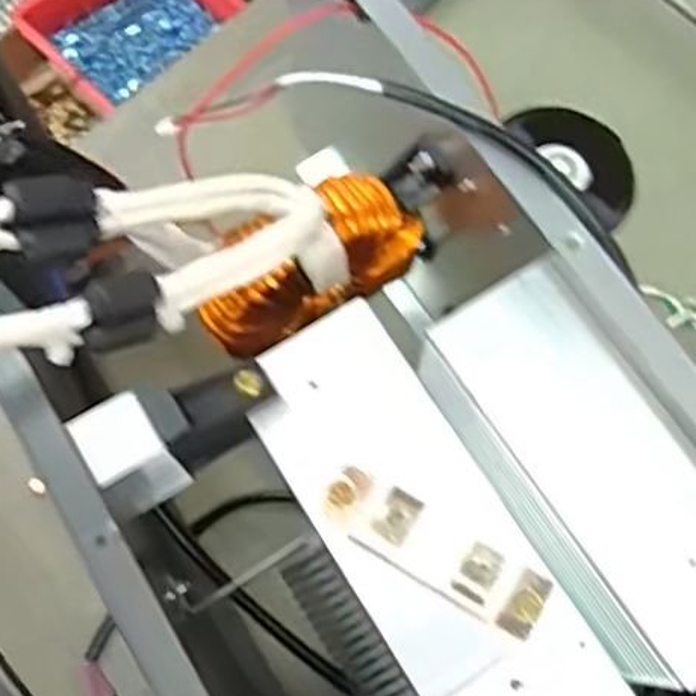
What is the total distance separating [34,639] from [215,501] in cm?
13.0

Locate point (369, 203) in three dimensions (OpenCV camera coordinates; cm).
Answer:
(1.0, -6.6, 41.1)

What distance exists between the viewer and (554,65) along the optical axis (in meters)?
0.616

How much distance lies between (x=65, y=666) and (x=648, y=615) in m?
0.339

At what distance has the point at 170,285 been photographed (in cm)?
32.4

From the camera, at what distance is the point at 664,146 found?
1.979 feet

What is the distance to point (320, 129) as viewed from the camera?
24.41 inches

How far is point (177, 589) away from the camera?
44.6cm

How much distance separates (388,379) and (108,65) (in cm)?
45.7

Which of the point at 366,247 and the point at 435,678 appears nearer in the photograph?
the point at 435,678

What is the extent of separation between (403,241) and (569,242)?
0.117 meters

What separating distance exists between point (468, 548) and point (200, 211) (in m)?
0.160

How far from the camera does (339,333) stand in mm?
363

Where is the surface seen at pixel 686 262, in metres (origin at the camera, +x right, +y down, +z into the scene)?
(0.225, -0.057, 0.596)

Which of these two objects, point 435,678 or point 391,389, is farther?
point 391,389

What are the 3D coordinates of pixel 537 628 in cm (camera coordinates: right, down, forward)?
(6.9, 10.3, 32.7)

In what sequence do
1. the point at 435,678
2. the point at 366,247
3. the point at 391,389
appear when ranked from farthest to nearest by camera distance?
the point at 366,247 > the point at 391,389 > the point at 435,678

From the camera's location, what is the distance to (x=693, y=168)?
598 millimetres

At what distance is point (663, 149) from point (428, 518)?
39.0 centimetres

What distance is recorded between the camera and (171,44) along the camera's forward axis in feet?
2.313

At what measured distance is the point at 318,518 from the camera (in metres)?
0.334

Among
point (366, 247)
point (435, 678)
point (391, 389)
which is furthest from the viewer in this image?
point (366, 247)
